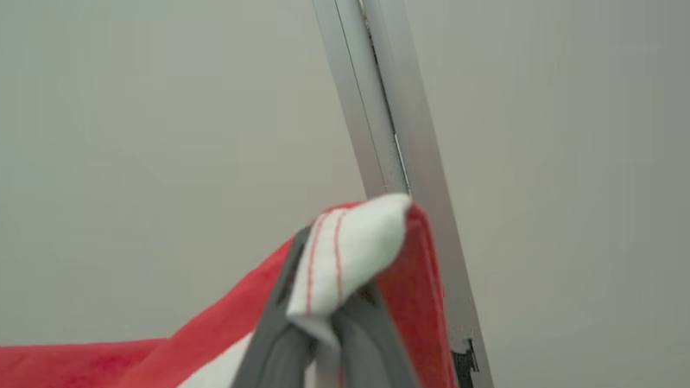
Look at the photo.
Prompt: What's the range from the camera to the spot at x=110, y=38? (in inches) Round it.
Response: Depth: 17 inches.

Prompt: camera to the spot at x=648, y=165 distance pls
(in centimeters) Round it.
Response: I'd say 32 centimeters.

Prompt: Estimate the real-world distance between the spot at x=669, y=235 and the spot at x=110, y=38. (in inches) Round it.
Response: Approximately 21 inches.

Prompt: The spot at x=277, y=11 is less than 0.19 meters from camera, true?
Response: No.

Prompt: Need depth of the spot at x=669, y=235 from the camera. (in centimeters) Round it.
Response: About 32 centimeters from the camera.

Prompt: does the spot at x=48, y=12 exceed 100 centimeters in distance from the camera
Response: No.

